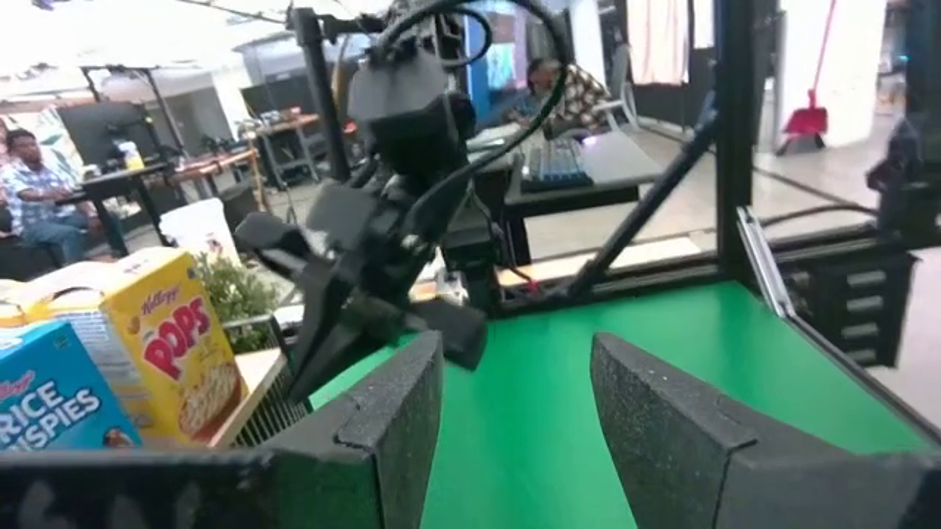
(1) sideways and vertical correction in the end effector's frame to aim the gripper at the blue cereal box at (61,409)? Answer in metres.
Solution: left: 0.209 metres and down: 0.085 metres
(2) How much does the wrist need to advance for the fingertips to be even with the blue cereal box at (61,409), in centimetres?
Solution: 9.2 centimetres
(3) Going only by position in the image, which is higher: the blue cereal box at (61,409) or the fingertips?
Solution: the fingertips
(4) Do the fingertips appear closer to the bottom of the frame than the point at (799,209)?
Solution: yes
